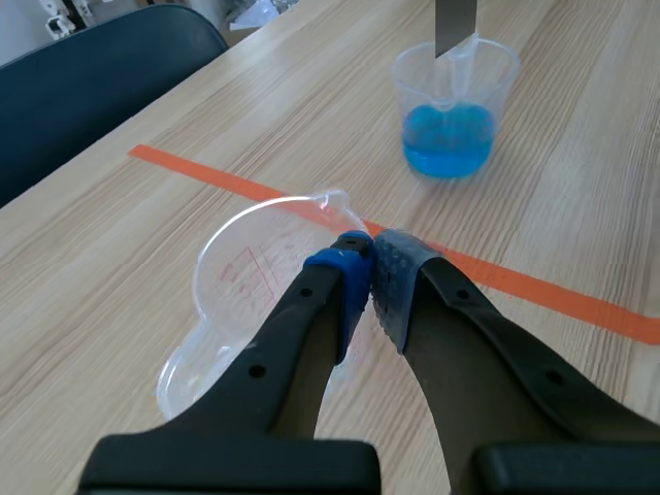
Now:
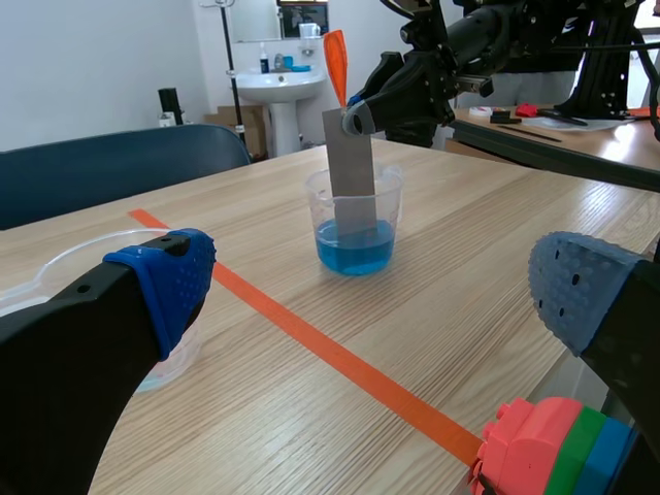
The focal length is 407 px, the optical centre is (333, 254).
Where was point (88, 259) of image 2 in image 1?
[220, 258]
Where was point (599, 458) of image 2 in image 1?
out of view
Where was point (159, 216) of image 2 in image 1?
[172, 149]
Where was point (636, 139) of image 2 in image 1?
out of view
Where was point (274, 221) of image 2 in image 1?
[317, 124]
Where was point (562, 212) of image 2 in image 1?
[627, 41]
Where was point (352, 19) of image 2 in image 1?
out of view
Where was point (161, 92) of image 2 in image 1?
out of view
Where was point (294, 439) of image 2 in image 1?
hidden
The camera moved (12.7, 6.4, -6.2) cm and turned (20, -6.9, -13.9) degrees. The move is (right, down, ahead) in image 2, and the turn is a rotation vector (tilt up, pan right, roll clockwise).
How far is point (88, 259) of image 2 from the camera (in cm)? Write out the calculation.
Match in image 1: (220, 258)
Lens distortion: small
With the camera's turn undone = (220, 258) rotated by (-20, 6.9, 13.9) degrees = (251, 380)
Disparity in x = 251 − 88 = 163 px
Pixels from centre = 251 − 333 = -82 px
Depth = (focal length × move right − pixels from centre × move ahead) ÷ disparity = (407 × 12.7 − (-82) × (-6.2)) ÷ 163 = (5168.9 − 508.4) ÷ 163 = 4660.5 ÷ 163 = 28.6 cm
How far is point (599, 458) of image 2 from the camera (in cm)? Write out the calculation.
Match in image 1: out of view, so can't triangulate
Depth by eye ≈ 16.3 cm
